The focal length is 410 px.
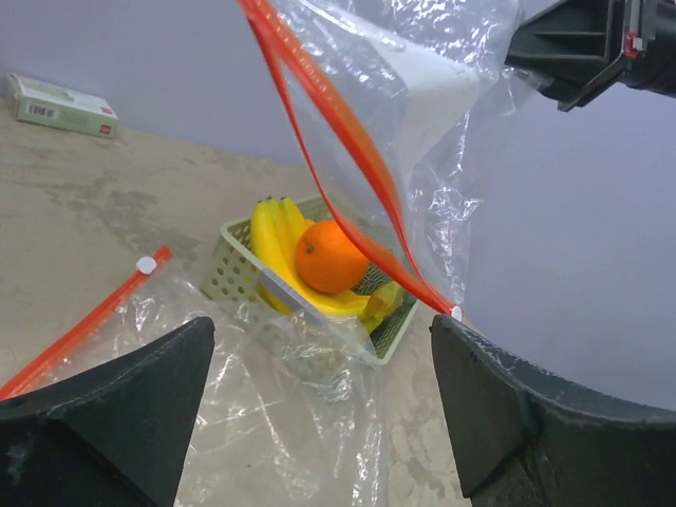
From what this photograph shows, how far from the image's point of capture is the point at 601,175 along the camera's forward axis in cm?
69.1

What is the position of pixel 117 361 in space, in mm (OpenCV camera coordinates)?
(-55, 26, 100)

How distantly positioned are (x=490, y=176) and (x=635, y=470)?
816 millimetres

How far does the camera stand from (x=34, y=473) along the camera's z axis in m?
0.062

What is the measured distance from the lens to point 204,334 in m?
0.137

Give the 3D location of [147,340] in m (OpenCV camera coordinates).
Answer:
(-0.171, 0.073, 0.355)

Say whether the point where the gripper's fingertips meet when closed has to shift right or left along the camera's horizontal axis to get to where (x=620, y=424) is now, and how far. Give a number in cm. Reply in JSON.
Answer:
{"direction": "right", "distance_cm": 4.3}

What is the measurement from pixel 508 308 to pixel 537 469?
77.6 centimetres

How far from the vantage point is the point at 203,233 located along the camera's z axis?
1.716 feet

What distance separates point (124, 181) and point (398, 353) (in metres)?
0.423

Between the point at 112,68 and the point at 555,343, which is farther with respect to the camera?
the point at 555,343

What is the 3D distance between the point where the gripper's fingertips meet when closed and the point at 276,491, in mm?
233

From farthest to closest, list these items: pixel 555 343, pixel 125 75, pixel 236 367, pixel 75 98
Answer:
pixel 555 343 → pixel 125 75 → pixel 75 98 → pixel 236 367

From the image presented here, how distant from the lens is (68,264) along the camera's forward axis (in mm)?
369

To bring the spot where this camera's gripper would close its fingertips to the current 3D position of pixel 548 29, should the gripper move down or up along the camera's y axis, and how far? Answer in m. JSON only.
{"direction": "up", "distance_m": 0.190}

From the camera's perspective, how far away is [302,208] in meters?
0.574

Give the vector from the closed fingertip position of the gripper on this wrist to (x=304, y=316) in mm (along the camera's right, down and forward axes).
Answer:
(-28, 30, 235)

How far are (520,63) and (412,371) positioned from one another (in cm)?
39.0

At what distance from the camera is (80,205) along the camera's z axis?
438 millimetres

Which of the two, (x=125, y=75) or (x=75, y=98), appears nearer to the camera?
(x=75, y=98)

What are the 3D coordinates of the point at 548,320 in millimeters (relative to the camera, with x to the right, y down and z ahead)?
(376, 116, 748)

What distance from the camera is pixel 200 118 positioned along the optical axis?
699mm

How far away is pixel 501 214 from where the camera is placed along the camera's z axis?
794 mm

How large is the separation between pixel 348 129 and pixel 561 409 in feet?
0.450

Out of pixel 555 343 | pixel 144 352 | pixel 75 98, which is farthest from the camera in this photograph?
pixel 555 343

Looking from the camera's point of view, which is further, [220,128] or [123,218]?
[220,128]

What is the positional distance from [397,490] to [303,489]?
0.104m
